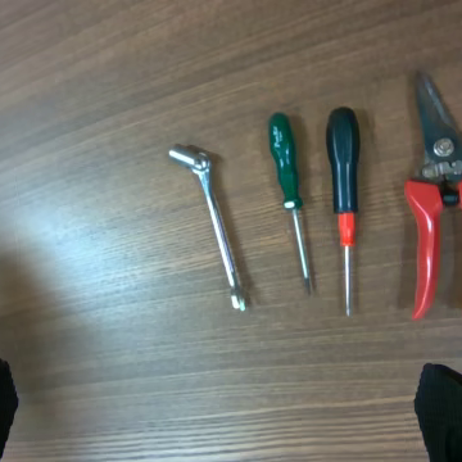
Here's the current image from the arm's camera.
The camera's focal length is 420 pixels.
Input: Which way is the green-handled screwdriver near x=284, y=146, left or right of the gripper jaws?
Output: Should be right.
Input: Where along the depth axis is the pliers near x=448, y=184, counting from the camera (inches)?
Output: I'd say 10.9 inches.
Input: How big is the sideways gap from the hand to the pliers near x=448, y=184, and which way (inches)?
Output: Approximately 6.1 inches right.
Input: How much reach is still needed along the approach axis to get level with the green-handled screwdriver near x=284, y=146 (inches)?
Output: 9.2 inches along the approach axis.
